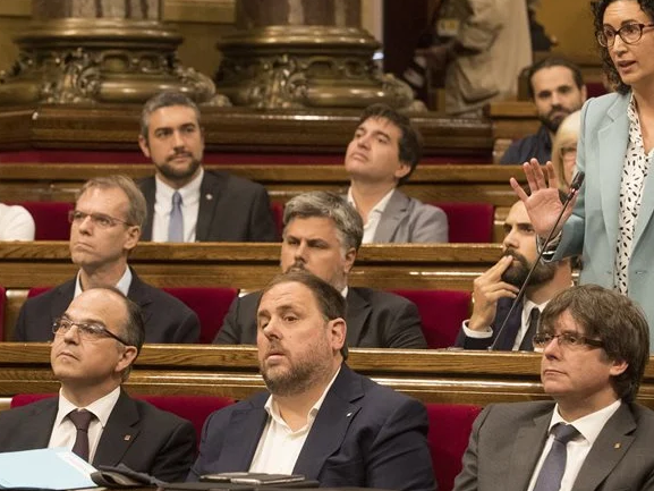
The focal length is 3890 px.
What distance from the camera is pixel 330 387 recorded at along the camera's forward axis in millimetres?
6789

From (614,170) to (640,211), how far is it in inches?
4.4

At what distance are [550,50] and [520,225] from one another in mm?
9580

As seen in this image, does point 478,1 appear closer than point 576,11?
Yes

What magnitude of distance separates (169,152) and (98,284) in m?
1.79

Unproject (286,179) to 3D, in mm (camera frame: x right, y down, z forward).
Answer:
(-120, -193, 11406)

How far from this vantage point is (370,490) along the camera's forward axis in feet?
17.8

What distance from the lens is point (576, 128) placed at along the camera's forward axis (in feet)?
30.3

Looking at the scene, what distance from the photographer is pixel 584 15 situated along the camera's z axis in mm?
20673

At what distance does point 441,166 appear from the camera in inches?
446

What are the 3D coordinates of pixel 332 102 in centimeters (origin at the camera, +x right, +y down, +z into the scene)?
(2, -48, 1301)

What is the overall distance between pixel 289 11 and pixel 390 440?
6764mm

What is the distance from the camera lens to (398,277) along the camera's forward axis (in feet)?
28.9

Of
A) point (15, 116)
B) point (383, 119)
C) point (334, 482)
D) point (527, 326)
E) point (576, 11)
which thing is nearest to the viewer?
point (334, 482)

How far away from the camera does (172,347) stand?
24.1 feet

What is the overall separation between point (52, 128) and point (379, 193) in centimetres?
239

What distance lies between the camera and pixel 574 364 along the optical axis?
20.0ft

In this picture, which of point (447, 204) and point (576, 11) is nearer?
point (447, 204)

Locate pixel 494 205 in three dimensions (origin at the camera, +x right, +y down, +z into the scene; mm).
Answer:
(471, -111, 10920)

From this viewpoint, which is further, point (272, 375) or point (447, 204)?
point (447, 204)

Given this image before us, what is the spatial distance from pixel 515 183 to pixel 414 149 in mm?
3301

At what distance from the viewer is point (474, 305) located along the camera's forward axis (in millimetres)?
8027

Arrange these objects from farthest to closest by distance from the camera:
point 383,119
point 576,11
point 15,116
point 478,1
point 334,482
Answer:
point 576,11 → point 478,1 → point 15,116 → point 383,119 → point 334,482
